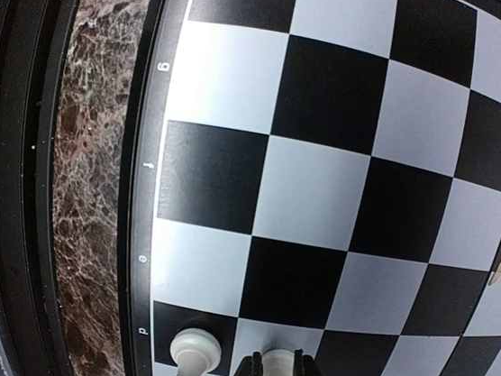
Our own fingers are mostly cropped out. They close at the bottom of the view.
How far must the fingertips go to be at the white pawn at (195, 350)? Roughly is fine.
About 1 inch
